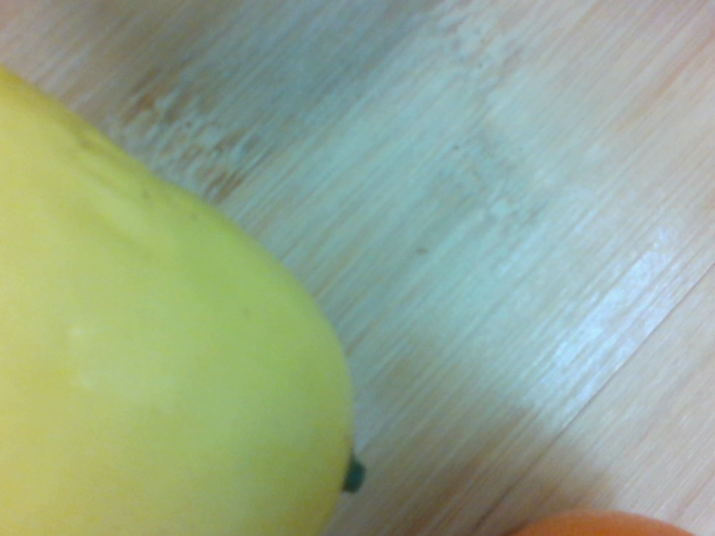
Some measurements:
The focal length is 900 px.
- Tell me how far into the scene the tray at (557, 191) sits, measured from the camera. Answer in centimetres. No need to be exact.
- 15 cm.
- I want the depth gap: how far behind the large yellow-green fruit at (64, 326) is the surface at (198, 40)? Answer in centimetres. No need to be exact.
- 5 cm.
- Which has more distance from the camera: the surface at (273, 66) or the surface at (596, 340)?
- The surface at (596, 340).
- Checking: how far is the surface at (110, 48) from my camera right now? Answer in centimetres. No need to be exact.
- 12 cm.
- What's the distance to the surface at (453, 209) from the camera position? Answer in centimetres. No need to be exact.
- 15 cm.
- Estimate the camera's range to the surface at (560, 67). Answer in centimetres. No need to be exact.
- 15 cm.
- Distance from the large yellow-green fruit at (64, 326) to the tray at (557, 191)? Answer in centimetres. No need to be exact.
- 10 cm.
- The surface at (557, 454) — depth? Answer in centimetres. No need to be exact.
- 16 cm.
